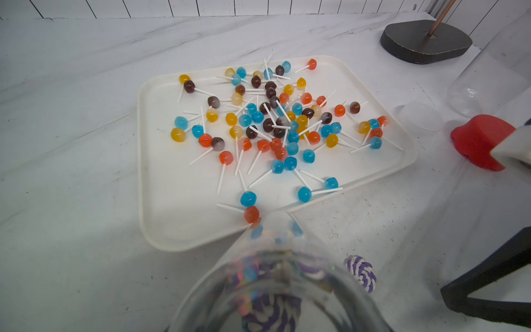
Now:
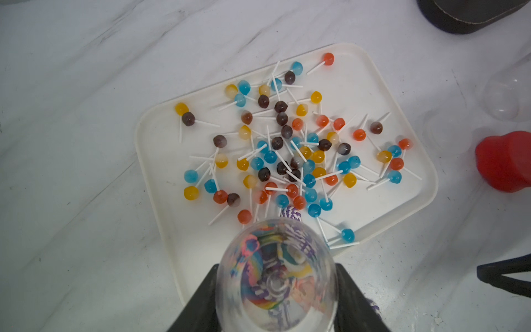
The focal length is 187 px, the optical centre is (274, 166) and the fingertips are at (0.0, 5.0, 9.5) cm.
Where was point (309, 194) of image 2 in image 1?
[291, 147]
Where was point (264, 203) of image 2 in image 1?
[247, 150]
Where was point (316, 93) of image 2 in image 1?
[301, 79]
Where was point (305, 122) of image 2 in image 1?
[291, 99]
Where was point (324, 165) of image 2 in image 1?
[307, 127]
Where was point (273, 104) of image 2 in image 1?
[264, 84]
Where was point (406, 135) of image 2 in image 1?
[383, 114]
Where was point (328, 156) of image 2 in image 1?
[311, 122]
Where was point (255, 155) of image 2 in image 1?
[243, 111]
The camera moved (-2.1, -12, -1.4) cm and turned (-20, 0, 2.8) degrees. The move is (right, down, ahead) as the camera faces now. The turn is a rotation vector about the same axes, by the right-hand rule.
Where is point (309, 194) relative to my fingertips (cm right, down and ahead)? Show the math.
Same point in image 1: (291, 147)
Lens distortion: small
With the camera's turn undone = (291, 147) rotated by (20, 0, -2.8) degrees = (290, 75)
Disparity in y = 75 − 194 = -119 px
Pixels from centre = 75 − 166 = -91 px
Depth = (focal length × move down − pixels from centre × move ahead) / disparity = (187 × (-12) − (-91) × (-1.4)) / (-119) = (-2244 − 127.4) / (-119) = -2371.4 / (-119) = 19.9 cm
Right of the camera ≈ 3.7 cm
Down from the camera ≈ 2.7 cm
From the fingertips = (right, down, depth) − fingertips = (3.7, 2.7, 19.9) − (0.0, 5.0, 9.5) = (3.7, -2.3, 10.4) cm
Between the fingers? no
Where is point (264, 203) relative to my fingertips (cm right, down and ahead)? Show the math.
Same point in image 1: (247, 150)
Lens distortion: small
With the camera's turn undone = (247, 150) rotated by (20, 0, -2.8) degrees = (242, 81)
Disparity in y = 81 − 203 = -122 px
Pixels from centre = 81 − 166 = -85 px
Depth = (focal length × move down − pixels from centre × move ahead) / disparity = (187 × (-12) − (-85) × (-1.4)) / (-122) = (-2244 − 119) / (-122) = -2363 / (-122) = 19.4 cm
Right of the camera ≈ -1.1 cm
Down from the camera ≈ 3.6 cm
From the fingertips = (right, down, depth) − fingertips = (-1.1, 3.6, 19.4) − (0.0, 5.0, 9.5) = (-1.1, -1.4, 9.9) cm
Between the fingers? no
